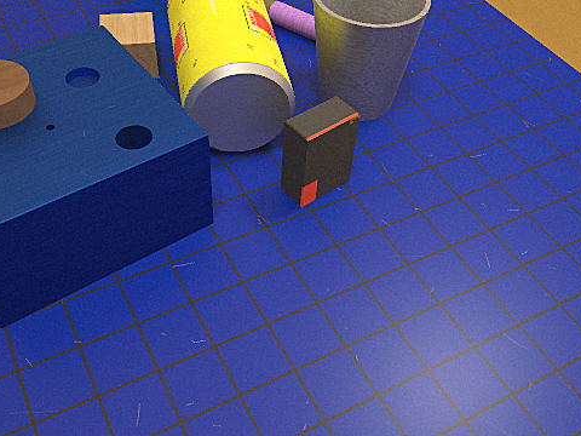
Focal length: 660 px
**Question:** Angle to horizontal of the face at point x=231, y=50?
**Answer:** Approximately 4 deg.

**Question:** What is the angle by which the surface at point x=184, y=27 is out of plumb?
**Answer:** Approximately 39 deg.

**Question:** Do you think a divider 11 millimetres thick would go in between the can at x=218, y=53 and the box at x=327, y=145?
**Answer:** Yep.

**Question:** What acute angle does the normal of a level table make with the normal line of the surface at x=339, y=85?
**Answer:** Approximately 82 deg.

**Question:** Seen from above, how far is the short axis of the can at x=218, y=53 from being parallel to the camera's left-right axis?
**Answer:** Approximately 15 deg.

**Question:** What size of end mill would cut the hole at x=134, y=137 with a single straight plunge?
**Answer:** Approximately 18 millimetres.

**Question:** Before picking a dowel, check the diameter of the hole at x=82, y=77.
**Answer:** Approximately 18 millimetres.

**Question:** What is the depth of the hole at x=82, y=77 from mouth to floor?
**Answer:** Approximately 5 millimetres.

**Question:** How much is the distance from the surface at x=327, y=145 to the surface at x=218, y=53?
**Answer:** Approximately 81 millimetres.

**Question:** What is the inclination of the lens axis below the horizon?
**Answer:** Approximately 48 deg.

